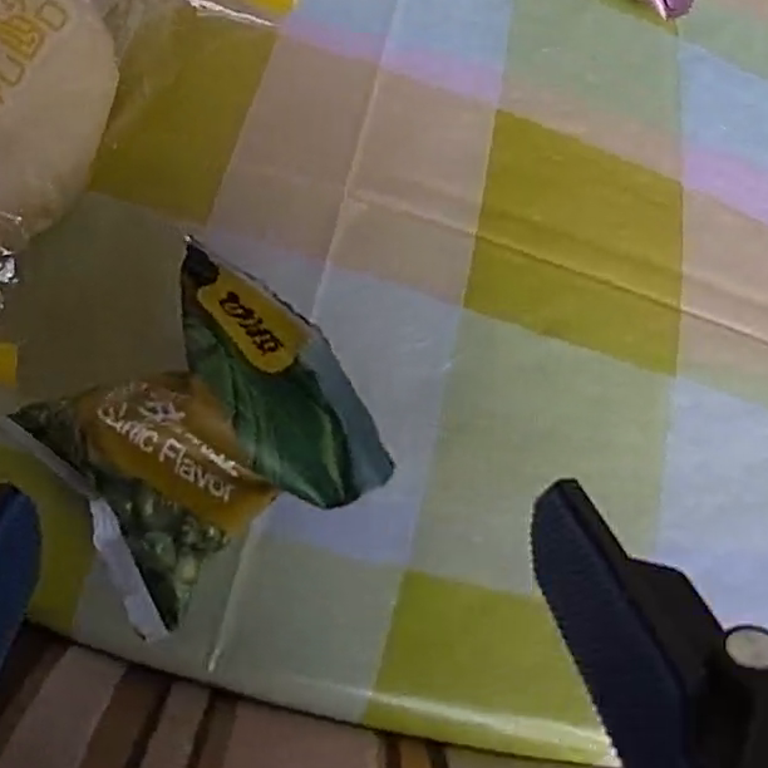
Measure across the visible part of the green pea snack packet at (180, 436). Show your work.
True size ~ 4.6 cm
Edge pixels: (90, 499), (323, 337)
Apparent size = sqrt((323 - 90)**2 + (499 - 337)**2) = 284 px
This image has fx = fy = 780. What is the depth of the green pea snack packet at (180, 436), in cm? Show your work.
Distance from the camera = focal length * true size / apparent size = 780 * 4.6 / 284 = 12.6 cm
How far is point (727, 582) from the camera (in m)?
0.147
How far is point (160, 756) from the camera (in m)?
0.111
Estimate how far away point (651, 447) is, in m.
0.156
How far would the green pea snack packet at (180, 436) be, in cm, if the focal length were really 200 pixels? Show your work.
Distance from the camera = focal length * true size / apparent size = 200 * 4.6 / 284 = 3.2 cm
